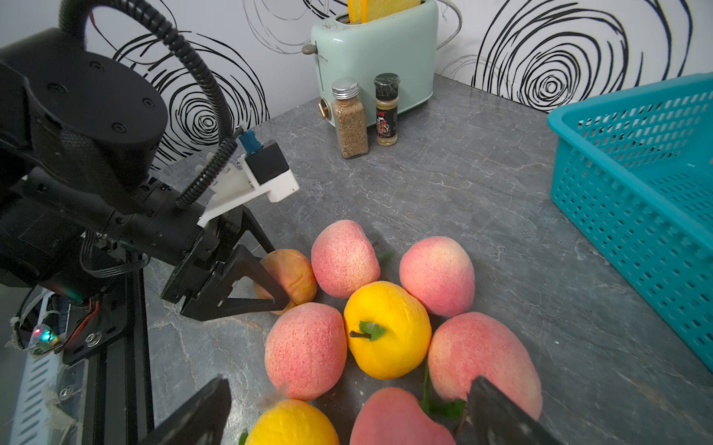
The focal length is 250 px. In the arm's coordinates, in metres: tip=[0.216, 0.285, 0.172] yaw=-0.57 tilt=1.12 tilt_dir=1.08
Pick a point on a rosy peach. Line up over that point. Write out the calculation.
Rosy peach: pixel (397, 420)
Going straight down, the gripper lands at: (373, 393)
Gap right in the image ≈ 0.016 m
Gap up in the image ≈ -0.016 m
Image right, in the arm's axes = (cos(yaw), sin(yaw)) = (cos(-0.57), sin(-0.57)) = (0.842, -0.540)
Image up, in the arm's axes = (-sin(yaw), cos(yaw)) = (0.540, 0.842)
Move = gap right × image right + gap up × image up = 0.016 × (0.842, -0.540) + (-0.016) × (0.540, 0.842) = (0.005, -0.022) m
Goal = tip + move = (0.216, 0.285) + (0.005, -0.022) = (0.221, 0.263) m
Length of the move = √(0.005² + (-0.022)²) = 0.023 m
Lined up to begin with (within 0.02 m)? 0.023 ≥ 0.02, so no
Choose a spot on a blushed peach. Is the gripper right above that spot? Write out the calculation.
Blushed peach: pixel (481, 354)
Going straight down, the gripper lands at: (373, 393)
Gap right in the image ≈ 0.080 m
Gap up in the image ≈ 0.020 m
Image right, in the arm's axes = (cos(yaw), sin(yaw)) = (cos(-0.57), sin(-0.57)) = (0.842, -0.540)
Image up, in the arm's axes = (-sin(yaw), cos(yaw)) = (0.540, 0.842)
Move = gap right × image right + gap up × image up = 0.080 × (0.842, -0.540) + 0.020 × (0.540, 0.842) = (0.078, -0.026) m
Goal = tip + move = (0.216, 0.285) + (0.078, -0.026) = (0.294, 0.259) m
Length of the move = √(0.078² + (-0.026)²) = 0.082 m
Lined up (within 0.02 m)? 0.082 ≥ 0.02, so no
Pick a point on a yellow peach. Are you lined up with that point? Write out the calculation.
Yellow peach: pixel (293, 423)
Going straight down, the gripper lands at: (373, 393)
Gap right in the image ≈ -0.053 m
Gap up in the image ≈ -0.017 m
Image right, in the arm's axes = (cos(yaw), sin(yaw)) = (cos(-0.57), sin(-0.57)) = (0.842, -0.540)
Image up, in the arm's axes = (-sin(yaw), cos(yaw)) = (0.540, 0.842)
Move = gap right × image right + gap up × image up = -0.053 × (0.842, -0.540) + (-0.017) × (0.540, 0.842) = (-0.054, 0.014) m
Goal = tip + move = (0.216, 0.285) + (-0.054, 0.014) = (0.162, 0.299) m
Length of the move = √((-0.054)² + 0.014²) = 0.056 m
Lined up (within 0.02 m)? 0.056 ≥ 0.02, so no
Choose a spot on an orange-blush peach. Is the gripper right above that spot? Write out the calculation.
Orange-blush peach: pixel (293, 271)
Going straight down, the gripper lands at: (373, 393)
Gap right in the image ≈ -0.078 m
Gap up in the image ≈ 0.101 m
Image right, in the arm's axes = (cos(yaw), sin(yaw)) = (cos(-0.57), sin(-0.57)) = (0.842, -0.540)
Image up, in the arm's axes = (-sin(yaw), cos(yaw)) = (0.540, 0.842)
Move = gap right × image right + gap up × image up = -0.078 × (0.842, -0.540) + 0.101 × (0.540, 0.842) = (-0.011, 0.127) m
Goal = tip + move = (0.216, 0.285) + (-0.011, 0.127) = (0.205, 0.412) m
Length of the move = √((-0.011)² + 0.127²) = 0.127 m
Lined up (within 0.02 m)? 0.127 ≥ 0.02, so no
